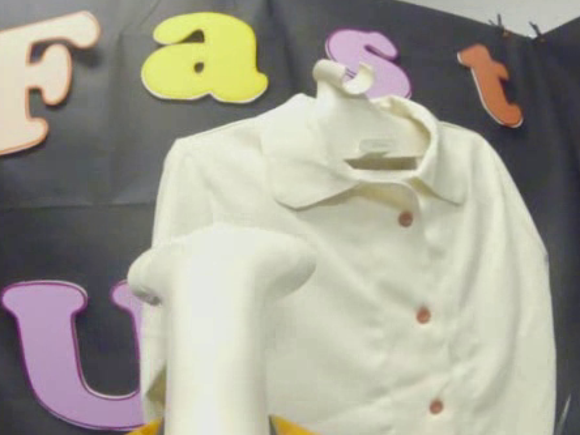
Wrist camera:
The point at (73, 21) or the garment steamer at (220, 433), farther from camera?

The more distant is the point at (73, 21).

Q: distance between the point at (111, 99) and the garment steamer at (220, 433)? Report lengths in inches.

approx 28.6 inches

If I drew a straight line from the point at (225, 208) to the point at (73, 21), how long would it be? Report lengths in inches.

Estimated: 26.2 inches.

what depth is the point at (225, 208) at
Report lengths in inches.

I'd say 13.8 inches.

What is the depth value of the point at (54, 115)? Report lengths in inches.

I'd estimate 25.4 inches.

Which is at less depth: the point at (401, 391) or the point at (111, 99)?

the point at (401, 391)

